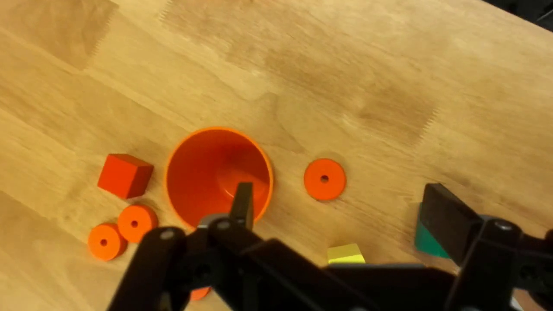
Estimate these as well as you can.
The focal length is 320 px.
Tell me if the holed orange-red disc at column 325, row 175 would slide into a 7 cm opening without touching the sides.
Yes.
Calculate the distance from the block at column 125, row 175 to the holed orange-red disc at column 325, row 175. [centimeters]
Around 18 cm.
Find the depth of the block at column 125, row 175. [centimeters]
29 cm.
